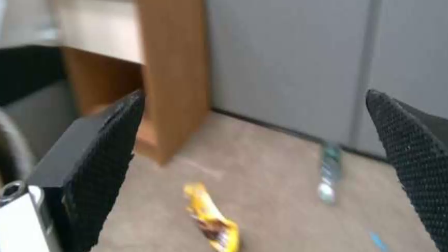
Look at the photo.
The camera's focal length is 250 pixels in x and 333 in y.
Give the 3D distance separating the small bottle and the yellow wrapper. A rough figure will do.
14 inches

closer one? the small bottle / the yellow wrapper
the yellow wrapper

6 inches wide hole, the small bottle pass or not
yes

